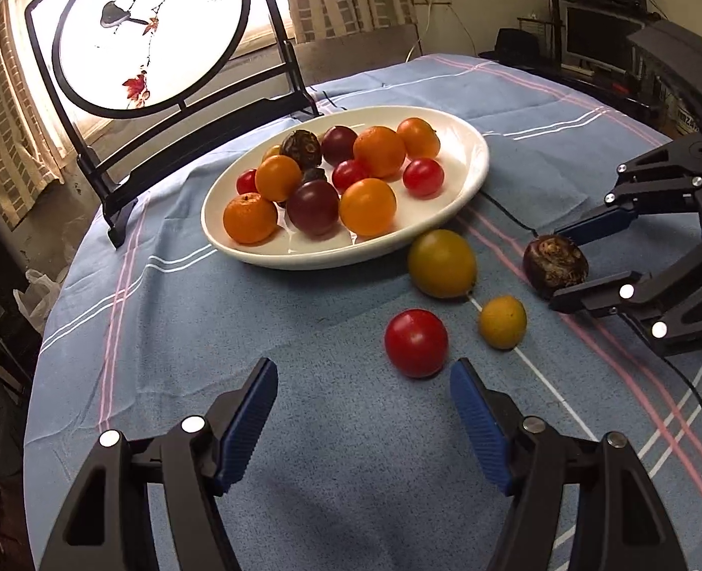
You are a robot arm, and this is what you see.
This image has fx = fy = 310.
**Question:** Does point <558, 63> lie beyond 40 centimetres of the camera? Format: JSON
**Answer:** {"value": true}

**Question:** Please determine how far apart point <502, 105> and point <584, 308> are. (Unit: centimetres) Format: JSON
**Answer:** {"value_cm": 36.4}

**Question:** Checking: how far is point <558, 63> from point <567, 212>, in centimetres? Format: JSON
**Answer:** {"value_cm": 118.3}

